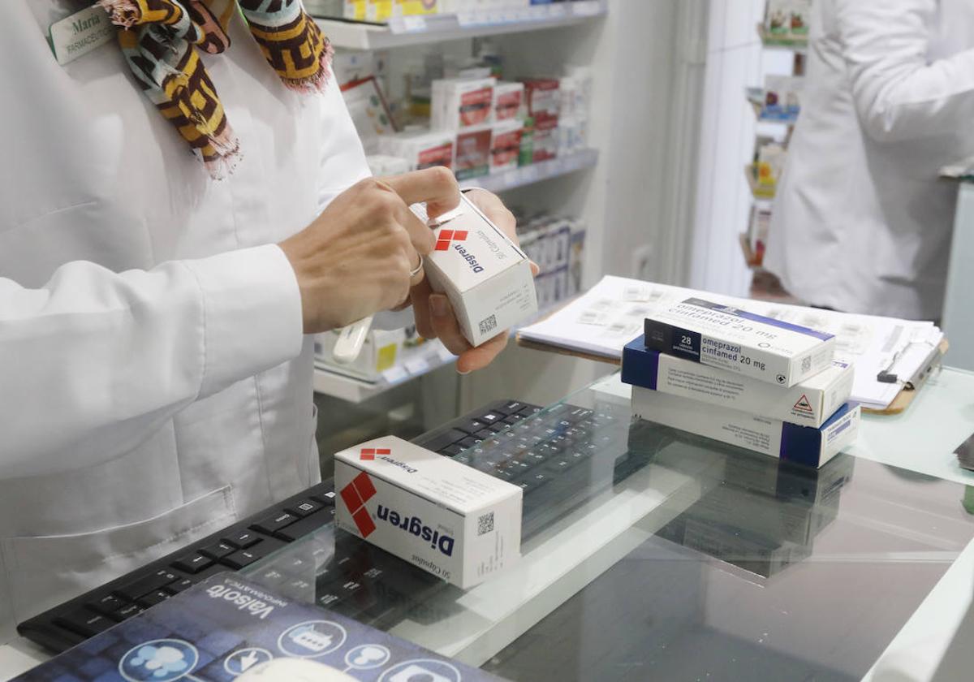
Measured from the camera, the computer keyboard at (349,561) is 0.88 m away.
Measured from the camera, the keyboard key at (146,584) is 0.87 m away.
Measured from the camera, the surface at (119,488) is 1.06 m away.
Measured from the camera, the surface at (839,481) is 1.00 m away.
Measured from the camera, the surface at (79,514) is 1.04 m away.
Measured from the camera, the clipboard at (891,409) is 1.13 m away.
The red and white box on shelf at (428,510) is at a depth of 0.86 m.
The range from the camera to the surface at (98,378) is 0.88 m.
